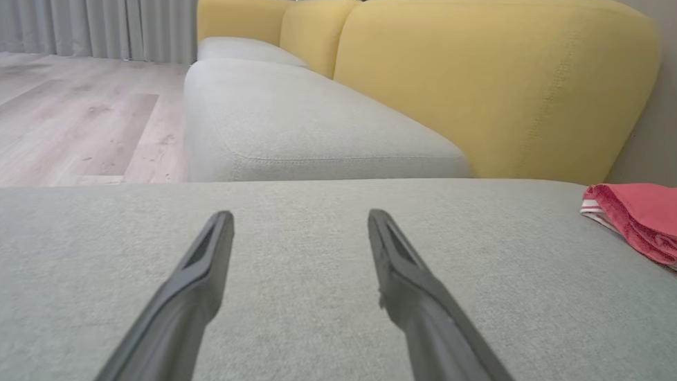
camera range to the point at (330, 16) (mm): 1674
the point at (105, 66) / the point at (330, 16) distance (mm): 2136
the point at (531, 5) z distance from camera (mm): 740
